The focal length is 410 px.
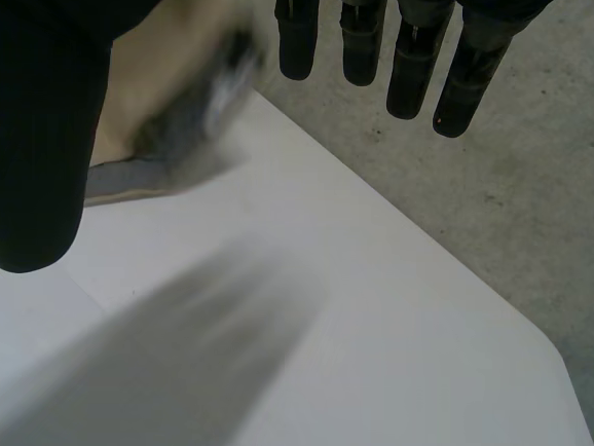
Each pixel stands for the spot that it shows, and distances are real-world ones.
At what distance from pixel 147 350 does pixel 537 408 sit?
43.7 centimetres

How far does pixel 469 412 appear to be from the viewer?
1.195 ft

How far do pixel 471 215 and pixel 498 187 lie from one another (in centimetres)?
5.9

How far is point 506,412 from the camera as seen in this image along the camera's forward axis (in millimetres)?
405

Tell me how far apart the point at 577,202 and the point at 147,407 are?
63.9 centimetres

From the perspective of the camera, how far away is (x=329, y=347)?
1.023 ft

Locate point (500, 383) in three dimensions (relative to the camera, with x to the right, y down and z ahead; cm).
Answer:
(22.0, 17.4, 44.3)

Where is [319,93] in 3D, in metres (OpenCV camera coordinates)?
(0.037, -0.223, 0.697)

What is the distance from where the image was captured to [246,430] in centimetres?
22.1

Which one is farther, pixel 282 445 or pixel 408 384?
pixel 408 384

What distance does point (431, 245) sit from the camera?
25.71 inches

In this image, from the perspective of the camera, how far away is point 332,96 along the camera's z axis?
2.262 ft

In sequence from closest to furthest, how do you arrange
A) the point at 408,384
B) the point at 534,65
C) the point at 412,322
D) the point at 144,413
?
the point at 144,413 < the point at 408,384 < the point at 412,322 < the point at 534,65

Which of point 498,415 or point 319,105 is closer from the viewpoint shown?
point 498,415

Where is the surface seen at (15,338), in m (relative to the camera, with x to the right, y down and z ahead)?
(-0.136, 0.056, 0.189)

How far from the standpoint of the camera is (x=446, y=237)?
26.93 inches

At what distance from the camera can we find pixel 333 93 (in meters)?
0.69

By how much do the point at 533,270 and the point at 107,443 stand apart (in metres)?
0.66

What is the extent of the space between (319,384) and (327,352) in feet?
0.11

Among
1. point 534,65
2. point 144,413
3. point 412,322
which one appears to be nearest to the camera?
point 144,413

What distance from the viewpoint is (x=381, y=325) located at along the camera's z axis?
0.38 meters

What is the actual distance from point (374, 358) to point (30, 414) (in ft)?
0.81
